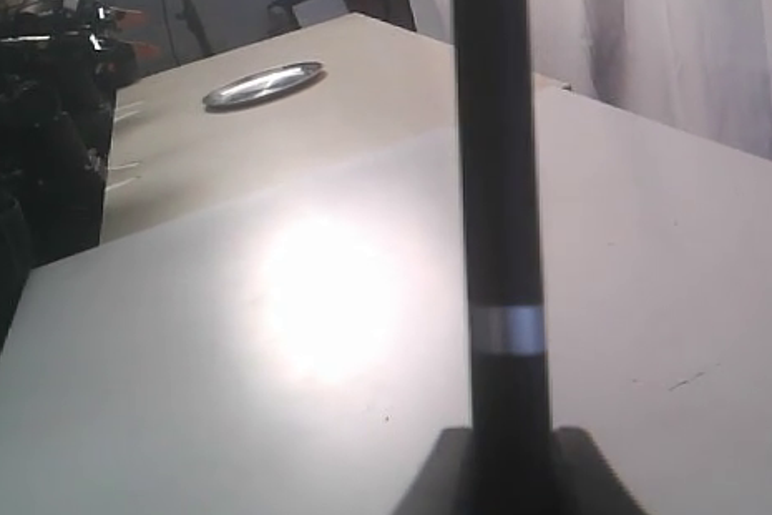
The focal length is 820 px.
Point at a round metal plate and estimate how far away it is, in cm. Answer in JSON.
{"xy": [273, 83], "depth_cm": 163.6}
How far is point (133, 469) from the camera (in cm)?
58.7
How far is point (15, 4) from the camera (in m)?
1.88
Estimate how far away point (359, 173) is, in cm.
106.4
